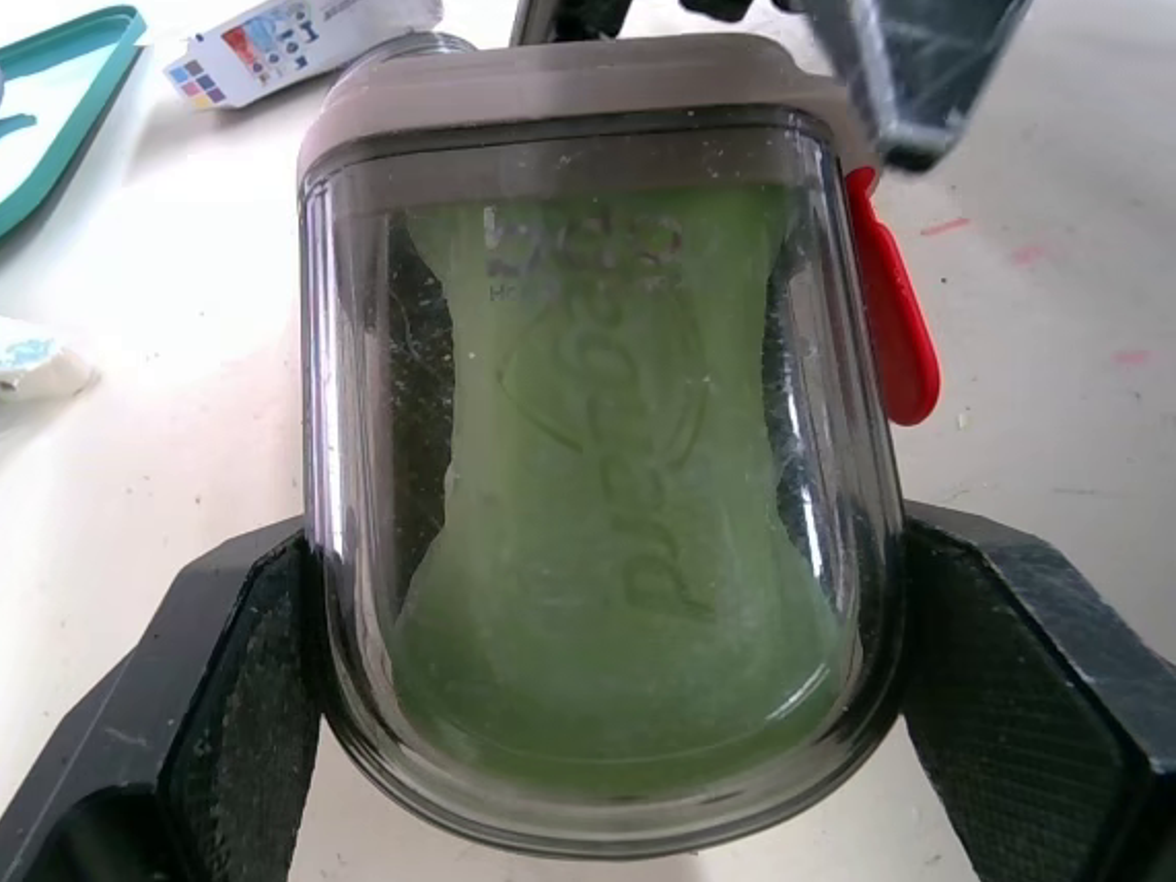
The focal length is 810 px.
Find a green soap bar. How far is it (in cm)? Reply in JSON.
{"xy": [614, 629], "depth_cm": 7.8}
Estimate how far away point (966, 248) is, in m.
0.188
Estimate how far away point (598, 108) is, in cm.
8.7
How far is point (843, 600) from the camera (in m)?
0.081
